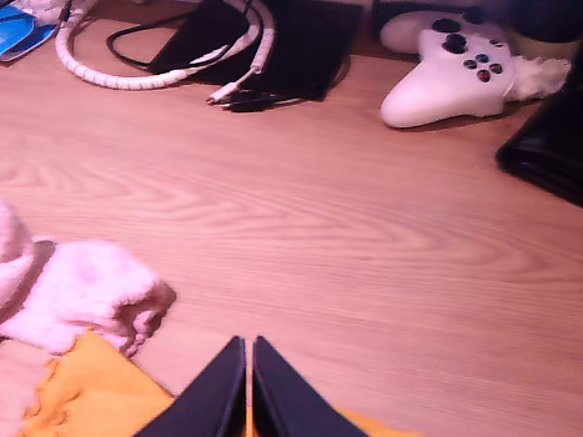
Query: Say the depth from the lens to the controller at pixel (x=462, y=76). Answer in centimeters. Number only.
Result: 45.3
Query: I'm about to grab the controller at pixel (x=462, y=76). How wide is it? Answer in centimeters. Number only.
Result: 8.5
